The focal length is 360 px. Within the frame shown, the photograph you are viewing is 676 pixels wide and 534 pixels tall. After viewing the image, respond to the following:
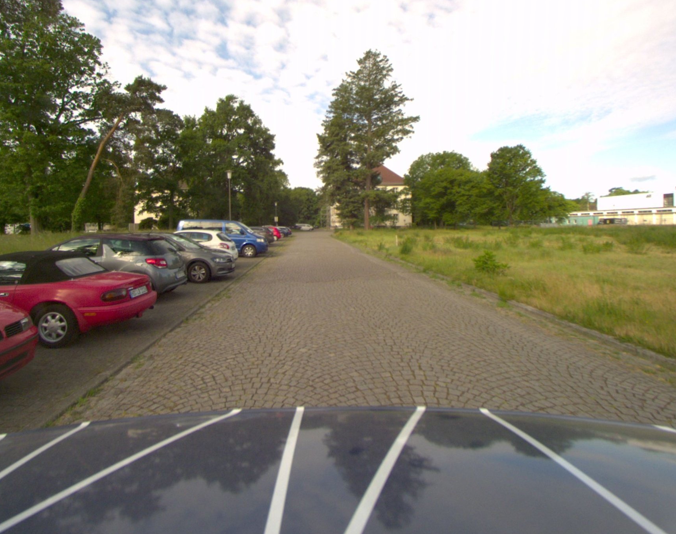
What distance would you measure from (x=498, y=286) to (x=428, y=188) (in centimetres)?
5948

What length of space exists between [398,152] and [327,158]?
1289 centimetres

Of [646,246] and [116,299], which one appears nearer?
[116,299]

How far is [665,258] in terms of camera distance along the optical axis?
1535 centimetres

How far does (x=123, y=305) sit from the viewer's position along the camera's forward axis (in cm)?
474

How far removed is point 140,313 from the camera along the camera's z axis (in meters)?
5.12

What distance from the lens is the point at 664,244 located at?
60.8 feet

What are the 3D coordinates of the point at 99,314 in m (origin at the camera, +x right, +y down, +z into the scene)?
(-3.15, 0.63, 4.49)

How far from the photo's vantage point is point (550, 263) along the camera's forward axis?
48.7 feet

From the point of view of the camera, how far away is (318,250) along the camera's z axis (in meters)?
22.7

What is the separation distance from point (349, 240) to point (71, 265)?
30135mm

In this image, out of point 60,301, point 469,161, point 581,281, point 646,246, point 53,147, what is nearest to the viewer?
point 60,301

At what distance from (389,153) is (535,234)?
25.3 m

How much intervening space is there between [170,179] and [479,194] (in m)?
44.1

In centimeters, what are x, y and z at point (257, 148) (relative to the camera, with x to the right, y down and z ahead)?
(-1590, -2302, 6617)

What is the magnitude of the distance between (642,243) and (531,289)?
15.3m

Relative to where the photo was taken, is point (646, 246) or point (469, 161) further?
point (469, 161)

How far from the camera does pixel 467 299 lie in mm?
8809

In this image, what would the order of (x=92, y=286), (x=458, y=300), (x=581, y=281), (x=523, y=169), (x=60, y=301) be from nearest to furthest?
(x=60, y=301) < (x=92, y=286) < (x=458, y=300) < (x=581, y=281) < (x=523, y=169)

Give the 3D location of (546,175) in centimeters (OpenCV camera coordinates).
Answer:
(2604, -1180, 4747)

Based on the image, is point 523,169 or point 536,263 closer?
point 536,263

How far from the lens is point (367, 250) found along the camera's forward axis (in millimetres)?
23633

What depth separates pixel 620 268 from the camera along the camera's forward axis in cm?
1289
